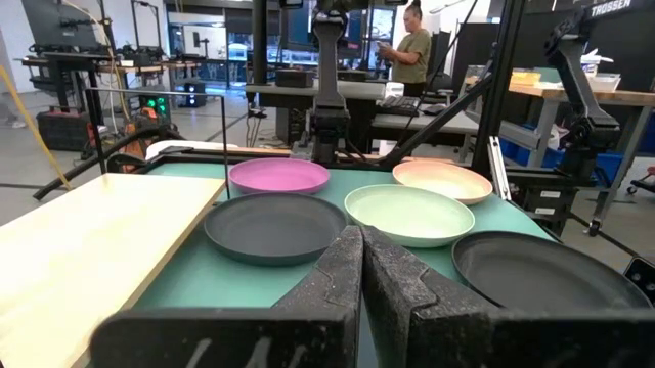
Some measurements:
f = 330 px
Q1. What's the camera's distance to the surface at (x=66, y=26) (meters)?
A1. The camera is 3.379 meters from the surface at (x=66, y=26).

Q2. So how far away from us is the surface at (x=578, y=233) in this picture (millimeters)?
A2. Somewhere near 2473 millimeters.

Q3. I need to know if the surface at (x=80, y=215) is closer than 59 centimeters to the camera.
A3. Yes.

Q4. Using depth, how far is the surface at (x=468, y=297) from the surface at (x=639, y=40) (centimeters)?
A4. Around 358.7 centimeters.

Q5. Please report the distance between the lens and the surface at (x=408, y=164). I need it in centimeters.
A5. 72.8 centimeters, roughly.

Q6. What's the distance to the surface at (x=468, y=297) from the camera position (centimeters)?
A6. Its depth is about 6.2 centimeters.

